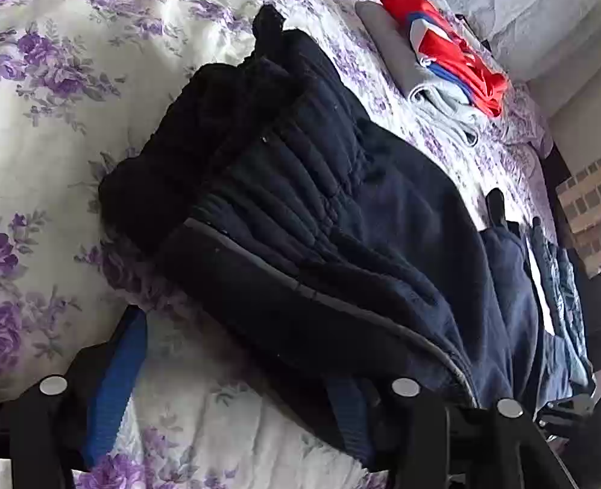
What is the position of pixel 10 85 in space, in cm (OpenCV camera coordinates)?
(-10.5, -5.9, 9.7)

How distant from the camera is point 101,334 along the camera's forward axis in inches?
3.72

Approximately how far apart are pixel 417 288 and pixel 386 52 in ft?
1.442

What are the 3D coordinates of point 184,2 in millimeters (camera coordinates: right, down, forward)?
(-71, -163, 202)

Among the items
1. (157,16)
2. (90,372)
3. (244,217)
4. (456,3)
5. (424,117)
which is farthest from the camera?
(456,3)

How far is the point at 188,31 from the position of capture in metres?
0.189

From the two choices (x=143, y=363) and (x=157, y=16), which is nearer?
(x=143, y=363)

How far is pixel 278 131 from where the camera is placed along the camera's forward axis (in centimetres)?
10.9

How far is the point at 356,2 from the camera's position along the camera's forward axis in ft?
1.711

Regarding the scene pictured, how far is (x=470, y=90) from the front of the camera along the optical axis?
1.571ft

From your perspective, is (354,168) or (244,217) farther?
(354,168)

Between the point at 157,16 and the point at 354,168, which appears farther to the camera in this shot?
the point at 157,16

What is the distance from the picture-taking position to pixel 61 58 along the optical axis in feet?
0.391

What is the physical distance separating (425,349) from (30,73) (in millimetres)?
172

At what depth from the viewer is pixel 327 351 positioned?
102mm

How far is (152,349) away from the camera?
4.13 inches

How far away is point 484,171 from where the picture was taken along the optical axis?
1.969 ft

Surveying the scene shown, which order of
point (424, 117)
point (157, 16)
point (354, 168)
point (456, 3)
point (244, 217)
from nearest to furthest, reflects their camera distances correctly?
point (244, 217), point (354, 168), point (157, 16), point (424, 117), point (456, 3)

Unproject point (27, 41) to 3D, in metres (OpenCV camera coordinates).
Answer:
(-0.112, -0.087, 0.108)

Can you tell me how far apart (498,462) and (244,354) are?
9.3 centimetres

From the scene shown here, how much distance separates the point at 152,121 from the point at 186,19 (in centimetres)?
10.3

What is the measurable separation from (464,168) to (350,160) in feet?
1.370

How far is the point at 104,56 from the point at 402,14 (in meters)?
0.471
